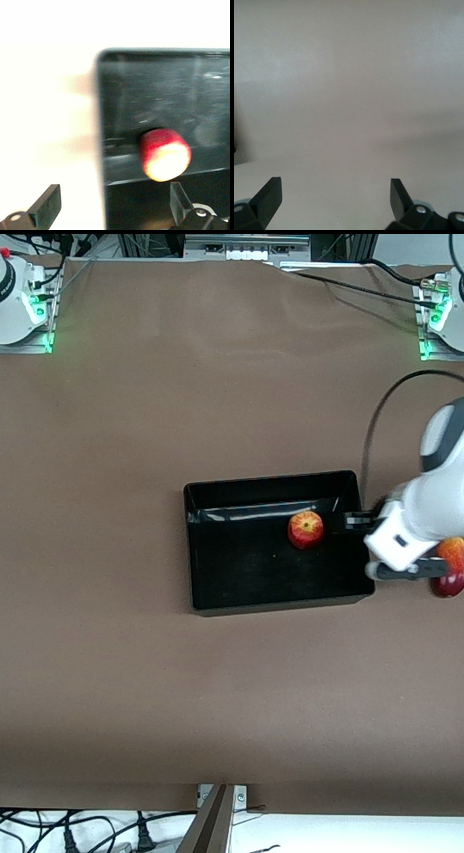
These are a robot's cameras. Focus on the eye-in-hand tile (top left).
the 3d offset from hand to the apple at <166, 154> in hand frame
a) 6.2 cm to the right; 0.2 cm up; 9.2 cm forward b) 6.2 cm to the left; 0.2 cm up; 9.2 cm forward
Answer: a) 6.2 cm to the right; 0.2 cm up; 9.2 cm forward
